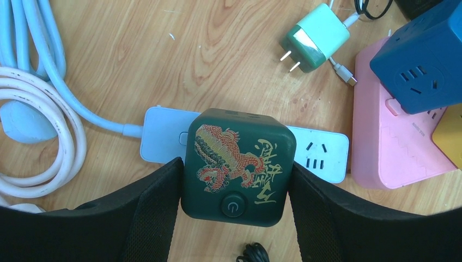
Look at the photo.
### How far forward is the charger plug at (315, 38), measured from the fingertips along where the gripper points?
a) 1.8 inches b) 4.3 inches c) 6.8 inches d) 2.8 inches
b) 4.3 inches

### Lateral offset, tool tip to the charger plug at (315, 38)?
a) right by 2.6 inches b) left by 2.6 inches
a) right by 2.6 inches

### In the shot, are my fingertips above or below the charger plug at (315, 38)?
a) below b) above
a) below

